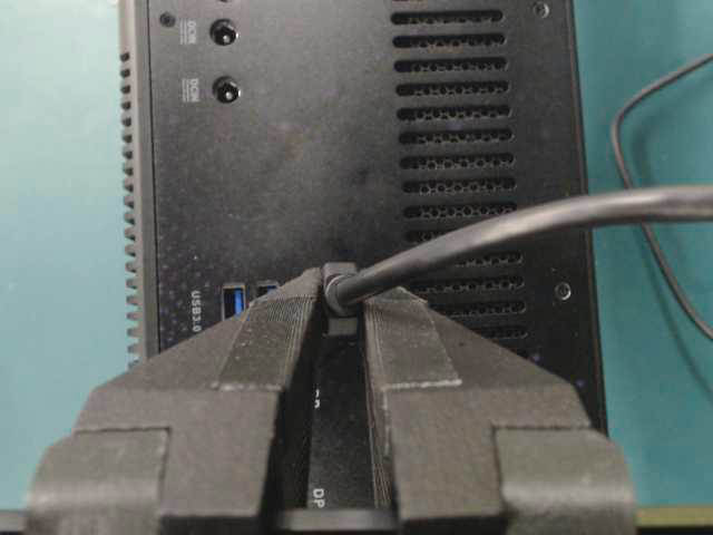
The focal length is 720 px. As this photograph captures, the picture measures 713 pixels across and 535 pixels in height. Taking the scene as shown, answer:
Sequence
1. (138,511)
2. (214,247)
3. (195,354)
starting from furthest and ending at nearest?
(214,247), (195,354), (138,511)

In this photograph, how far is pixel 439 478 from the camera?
7.5 centimetres

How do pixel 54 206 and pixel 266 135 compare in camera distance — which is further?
pixel 54 206

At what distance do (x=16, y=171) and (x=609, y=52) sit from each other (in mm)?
307

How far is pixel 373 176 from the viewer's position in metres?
0.175

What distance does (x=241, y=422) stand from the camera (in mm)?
83

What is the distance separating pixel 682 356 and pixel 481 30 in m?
0.251

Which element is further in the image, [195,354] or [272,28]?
[272,28]

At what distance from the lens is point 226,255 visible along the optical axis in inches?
6.74

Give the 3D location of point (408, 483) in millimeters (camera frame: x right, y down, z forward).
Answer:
(6, 21, 74)

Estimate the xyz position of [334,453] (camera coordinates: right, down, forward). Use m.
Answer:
(-0.004, 0.041, 0.171)

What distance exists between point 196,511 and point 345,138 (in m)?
0.119

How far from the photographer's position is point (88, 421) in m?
0.083

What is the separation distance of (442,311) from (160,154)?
0.077m

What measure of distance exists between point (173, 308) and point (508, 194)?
0.279 feet

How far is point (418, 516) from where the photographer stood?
0.233 ft

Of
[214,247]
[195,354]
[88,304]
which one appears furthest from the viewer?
[88,304]

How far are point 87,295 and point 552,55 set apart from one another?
257mm

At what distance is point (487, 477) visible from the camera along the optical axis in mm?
75

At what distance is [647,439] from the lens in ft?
1.195

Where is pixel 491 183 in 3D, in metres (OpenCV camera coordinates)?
(0.034, -0.023, 0.179)

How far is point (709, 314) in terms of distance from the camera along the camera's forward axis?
36.7 centimetres
